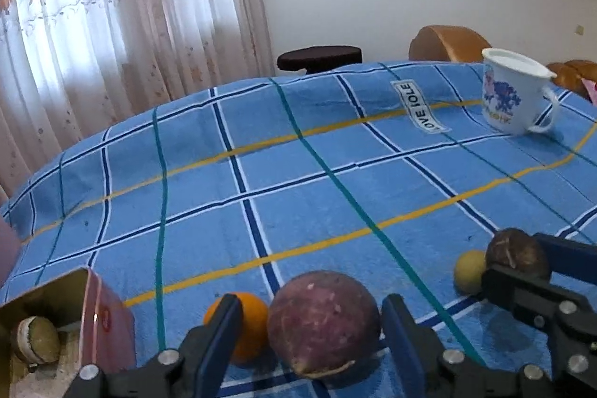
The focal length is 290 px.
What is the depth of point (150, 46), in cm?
94.6
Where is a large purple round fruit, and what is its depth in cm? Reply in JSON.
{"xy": [323, 323], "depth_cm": 10.4}
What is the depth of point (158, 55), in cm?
103.9
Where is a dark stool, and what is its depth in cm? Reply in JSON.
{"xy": [321, 58], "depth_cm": 167.6}
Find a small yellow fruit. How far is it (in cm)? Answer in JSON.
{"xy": [470, 270], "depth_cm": 14.2}
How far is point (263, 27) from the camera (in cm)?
188.6
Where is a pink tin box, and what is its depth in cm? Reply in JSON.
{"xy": [104, 329], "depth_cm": 12.0}
